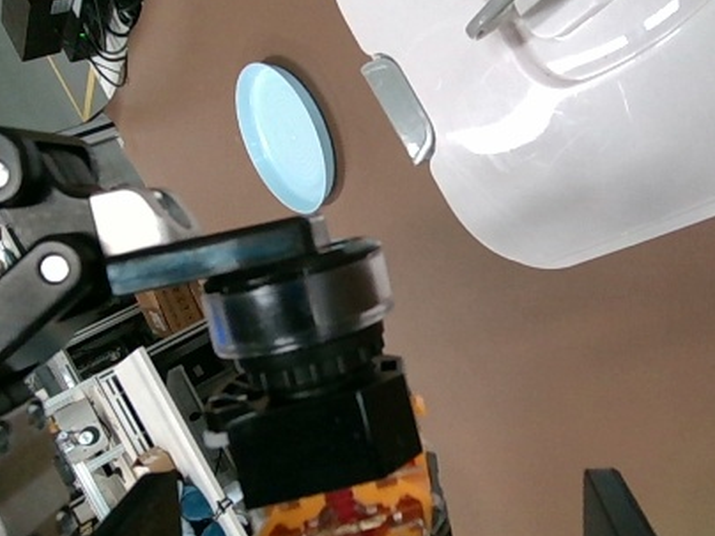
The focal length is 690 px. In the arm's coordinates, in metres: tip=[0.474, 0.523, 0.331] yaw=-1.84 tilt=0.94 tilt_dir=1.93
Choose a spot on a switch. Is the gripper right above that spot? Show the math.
Switch: pixel (321, 416)
Going straight down, the gripper lands at: (382, 483)
Gap right in the picture ≈ -0.010 m
Gap up in the picture ≈ 0.022 m
Picture right, in the arm's axes = (cos(yaw), sin(yaw)) = (cos(-1.84), sin(-1.84)) = (-0.266, -0.964)
Picture up, in the arm's axes = (-sin(yaw), cos(yaw)) = (0.964, -0.266)
Move = gap right × picture right + gap up × picture up = -0.010 × (-0.266, -0.964) + 0.022 × (0.964, -0.266) = (0.024, 0.004) m
New position = tip + move = (0.474, 0.523) + (0.024, 0.004) = (0.498, 0.527) m
Distance to move = √(0.024² + 0.004²) = 0.024 m
Lined up (within 0.02 m)? 0.024 ≥ 0.02, so no
